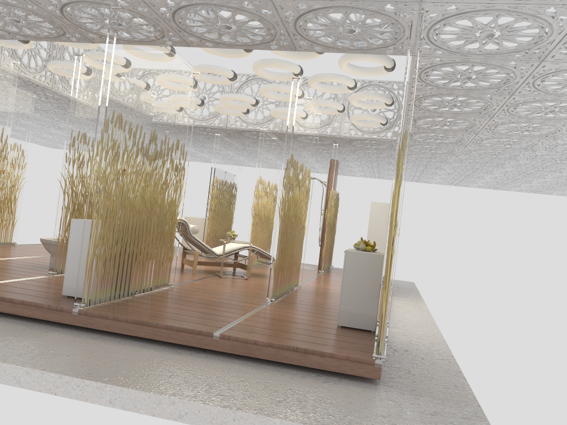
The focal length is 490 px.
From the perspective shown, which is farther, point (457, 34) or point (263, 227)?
point (263, 227)

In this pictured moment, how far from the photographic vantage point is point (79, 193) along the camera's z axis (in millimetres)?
5927

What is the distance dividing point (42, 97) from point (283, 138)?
4.95m

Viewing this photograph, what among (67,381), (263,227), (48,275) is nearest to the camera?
(67,381)

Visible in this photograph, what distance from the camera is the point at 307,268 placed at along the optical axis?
10.8 m

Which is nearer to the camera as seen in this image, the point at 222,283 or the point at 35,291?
the point at 35,291

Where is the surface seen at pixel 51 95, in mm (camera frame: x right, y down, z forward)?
(-4399, -2218, 9299)

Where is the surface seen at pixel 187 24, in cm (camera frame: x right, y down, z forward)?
(-97, -190, 496)

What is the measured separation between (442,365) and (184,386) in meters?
2.38

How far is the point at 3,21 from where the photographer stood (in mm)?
5490

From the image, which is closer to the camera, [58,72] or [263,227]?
[58,72]

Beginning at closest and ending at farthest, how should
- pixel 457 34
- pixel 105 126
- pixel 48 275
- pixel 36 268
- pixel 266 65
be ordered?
pixel 105 126 < pixel 457 34 < pixel 48 275 < pixel 36 268 < pixel 266 65

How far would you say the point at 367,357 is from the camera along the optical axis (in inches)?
143

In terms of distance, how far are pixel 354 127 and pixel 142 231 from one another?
6.15 metres

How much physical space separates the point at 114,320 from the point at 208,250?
11.4ft

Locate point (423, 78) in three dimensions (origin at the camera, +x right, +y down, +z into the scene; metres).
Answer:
(1.65, -1.58, 5.77)

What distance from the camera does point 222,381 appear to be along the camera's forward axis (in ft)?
10.6

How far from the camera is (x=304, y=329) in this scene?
4.35 metres

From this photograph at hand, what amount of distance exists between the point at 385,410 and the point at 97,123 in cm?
318

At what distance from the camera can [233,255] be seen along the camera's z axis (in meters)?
11.5

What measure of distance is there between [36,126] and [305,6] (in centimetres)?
1193

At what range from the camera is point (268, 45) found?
5.27 meters

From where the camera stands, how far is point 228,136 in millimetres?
11649
